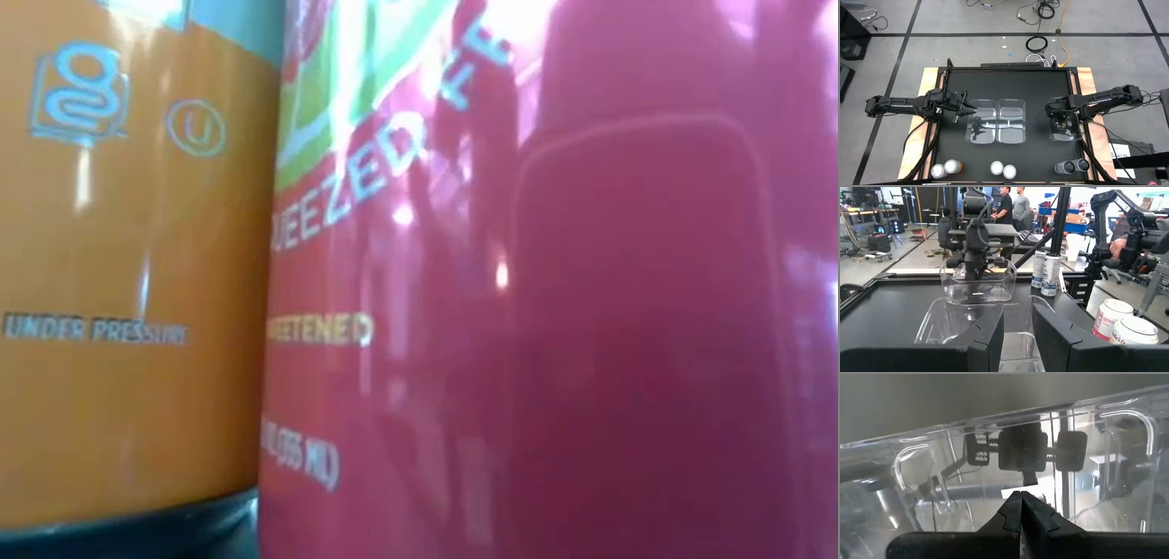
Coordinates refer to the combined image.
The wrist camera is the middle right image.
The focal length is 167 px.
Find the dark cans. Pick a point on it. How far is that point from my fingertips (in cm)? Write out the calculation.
Where the fingertips would meet: pixel (1021, 310), depth ≈ 11.0 cm
Dark cans: pixel (1046, 271), depth ≈ 59.9 cm
Forward = object depth - fingertip depth = 59.9 - 11.0 = 48.9 cm
Right of the fingertips ≈ 13.4 cm
Down from the fingertips ≈ -5.2 cm
Distance = sqrt(forward^2 + right^2 + down^2) = sqrt(48.9^2 + 13.4^2 + (-5.2)^2) = 51.0 cm
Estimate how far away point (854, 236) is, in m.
3.49
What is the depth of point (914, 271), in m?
0.75
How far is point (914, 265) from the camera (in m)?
3.19
